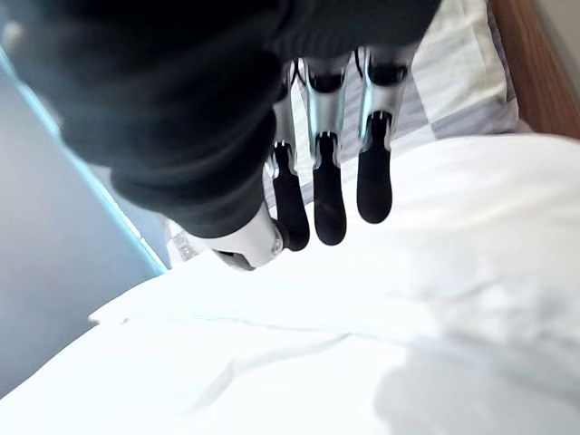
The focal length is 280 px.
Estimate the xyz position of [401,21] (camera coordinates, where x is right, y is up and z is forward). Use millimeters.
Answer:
(31, 52, 71)

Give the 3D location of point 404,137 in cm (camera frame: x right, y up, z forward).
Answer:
(22.6, 16.5, 50.5)

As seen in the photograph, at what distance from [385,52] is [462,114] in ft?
1.505

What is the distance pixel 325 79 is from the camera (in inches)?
5.22

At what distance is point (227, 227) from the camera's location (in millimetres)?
96

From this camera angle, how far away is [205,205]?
79 mm

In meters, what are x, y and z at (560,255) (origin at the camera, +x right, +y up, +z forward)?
(0.198, -0.017, 0.198)

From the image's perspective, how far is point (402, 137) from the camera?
0.505 meters

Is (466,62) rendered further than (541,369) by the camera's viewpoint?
Yes

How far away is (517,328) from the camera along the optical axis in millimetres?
175

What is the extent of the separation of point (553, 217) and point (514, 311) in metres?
0.101

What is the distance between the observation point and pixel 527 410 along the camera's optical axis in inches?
5.67

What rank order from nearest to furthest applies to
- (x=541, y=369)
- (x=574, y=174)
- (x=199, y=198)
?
(x=199, y=198) < (x=541, y=369) < (x=574, y=174)

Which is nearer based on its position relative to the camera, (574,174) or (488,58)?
(574,174)

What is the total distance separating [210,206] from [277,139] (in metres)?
0.088

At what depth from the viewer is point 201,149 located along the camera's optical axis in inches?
2.38

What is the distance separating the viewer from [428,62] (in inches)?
18.88

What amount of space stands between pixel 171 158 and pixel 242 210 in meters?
0.033

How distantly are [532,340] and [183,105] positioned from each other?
0.723 ft

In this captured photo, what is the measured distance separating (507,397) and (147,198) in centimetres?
20.1

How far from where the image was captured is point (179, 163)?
63 millimetres

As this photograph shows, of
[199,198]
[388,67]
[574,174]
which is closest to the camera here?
[199,198]
